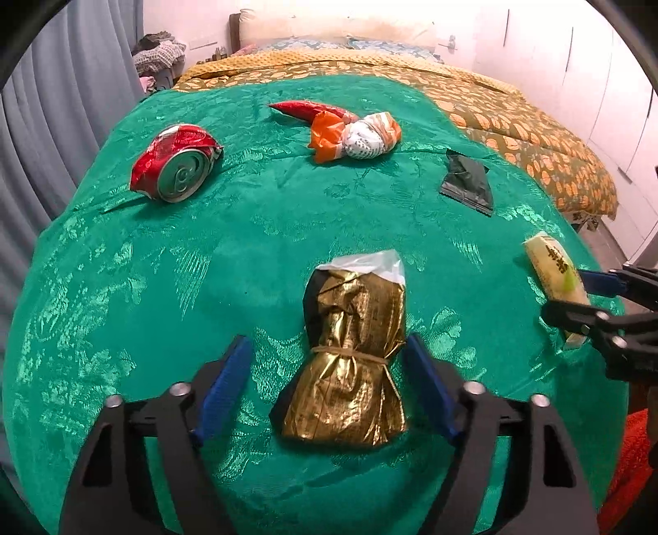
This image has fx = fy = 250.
The crushed red can at (175, 168) has a depth from the camera of 17 cm.
The distance from the camera to the orange-and-white bag at (357, 134) comes out to 21 cm.
Comparing how far the surface at (367, 361) and the dark green packet at (466, 181) are from the camera, the farther is the dark green packet at (466, 181).
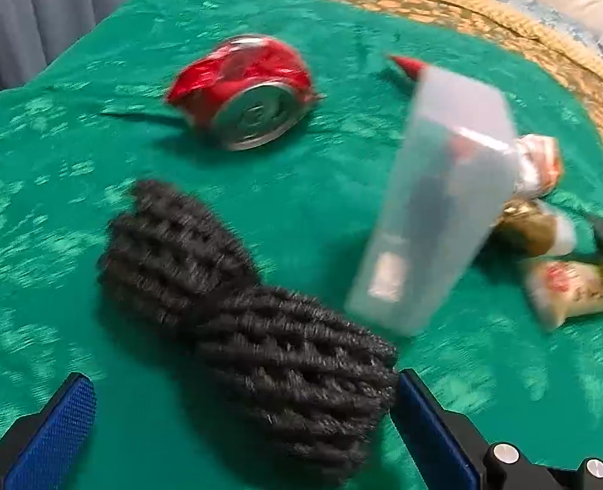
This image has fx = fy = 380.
The green cloth at (0, 246) has a depth from the camera of 15 cm.
The distance from the camera to the surface at (151, 268) comes out to 11 cm.
Comparing how far the surface at (47, 200) and the surface at (26, 49) are from the camera, the farther is the surface at (26, 49).
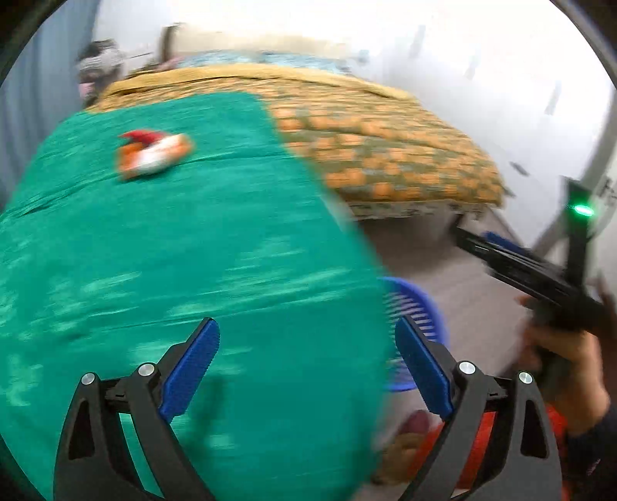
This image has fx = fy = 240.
The green cloth at (193, 270) has a depth from the camera of 18 cm.
The distance from the camera to the surface at (337, 371) comes out to 15 cm.
Comparing how far the surface at (363, 194) and the surface at (468, 301) are from the camera, the farther is the surface at (468, 301).
